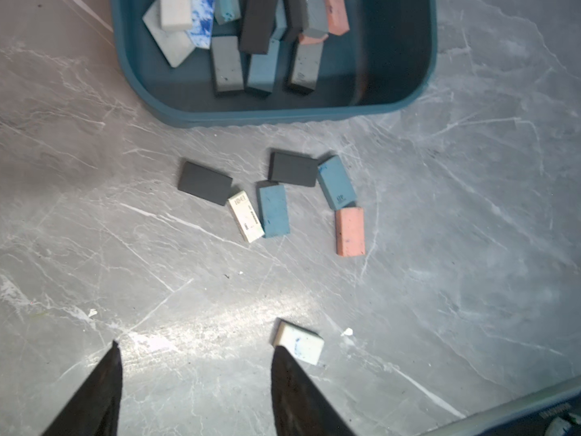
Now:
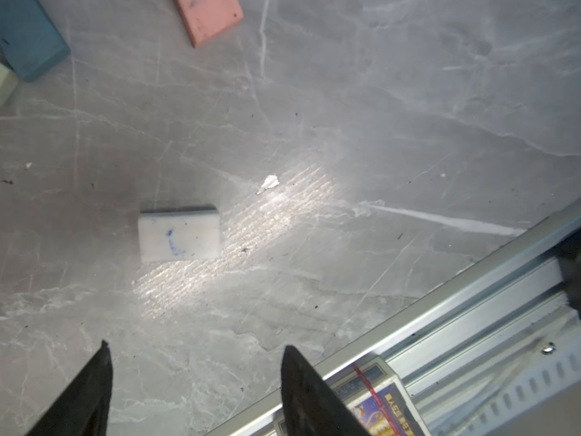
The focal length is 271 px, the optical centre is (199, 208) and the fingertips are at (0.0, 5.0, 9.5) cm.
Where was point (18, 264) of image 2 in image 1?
[207, 321]
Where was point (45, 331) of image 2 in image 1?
[198, 371]
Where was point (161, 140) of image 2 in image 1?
[306, 288]
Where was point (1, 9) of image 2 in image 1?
[273, 209]
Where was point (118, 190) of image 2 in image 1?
[276, 304]
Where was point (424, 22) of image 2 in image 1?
[432, 285]
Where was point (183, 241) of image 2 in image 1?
[302, 348]
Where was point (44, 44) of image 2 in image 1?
[282, 228]
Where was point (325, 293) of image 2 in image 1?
[357, 413]
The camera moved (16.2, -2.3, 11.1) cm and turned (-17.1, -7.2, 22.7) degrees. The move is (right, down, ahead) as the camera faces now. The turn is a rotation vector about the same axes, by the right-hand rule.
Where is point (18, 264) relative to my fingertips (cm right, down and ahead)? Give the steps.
Match in image 1: (207, 321)
Lens distortion: small
Corrected for the turn = (207, 321) rotated by (17.1, 7.2, -22.7) degrees = (265, 220)
Parallax in x = 265 - 18 = 247 px
Pixels from centre = 265 - 199 = 66 px
Depth = (focal length × move right - pixels from centre × move ahead) / parallax = (271 × 16.2 - 66 × 11.1) / 247 = (4390.2 - 732.6) / 247 = 3657.6 / 247 = 14.8 cm
Right of the camera ≈ -9.9 cm
Down from the camera ≈ 2.9 cm
Offset = (right, down, depth) - fingertips = (-9.9, 2.9, 14.8) - (0.0, 5.0, 9.5) = (-9.9, -2.1, 5.3) cm
If I closed now, would that point be between the fingertips? no
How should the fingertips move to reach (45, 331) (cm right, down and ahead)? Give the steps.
Match in image 1: (198, 371)
Lens distortion: small
Corrected for the turn = (198, 371) rotated by (17.1, 7.2, -22.7) degrees = (272, 262)
Parallax in x = 272 - 45 = 227 px
Pixels from centre = 272 - 199 = 73 px
Depth = (focal length × move right - pixels from centre × move ahead) / parallax = (271 × 16.2 - 73 × 11.1) / 227 = (4390.2 - 810.3) / 227 = 3579.9 / 227 = 15.8 cm
Right of the camera ≈ -9.0 cm
Down from the camera ≈ 6.7 cm
Offset = (right, down, depth) - fingertips = (-9.0, 6.7, 15.8) - (0.0, 5.0, 9.5) = (-9.0, 1.7, 6.3) cm
If I closed now, would that point be between the fingertips? no
